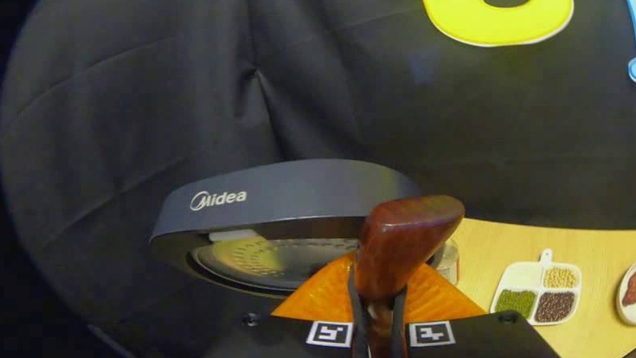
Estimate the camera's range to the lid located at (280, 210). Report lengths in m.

I'd estimate 0.101 m.

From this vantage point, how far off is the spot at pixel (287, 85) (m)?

0.684 m from the camera.

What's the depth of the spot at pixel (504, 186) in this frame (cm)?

I'd estimate 45.2 cm.

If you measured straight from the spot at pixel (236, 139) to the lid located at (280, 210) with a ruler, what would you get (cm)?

Around 83.2 cm, point to point.

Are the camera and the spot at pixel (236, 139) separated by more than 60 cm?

Yep.

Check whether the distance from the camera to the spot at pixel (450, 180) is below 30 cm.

Nope.

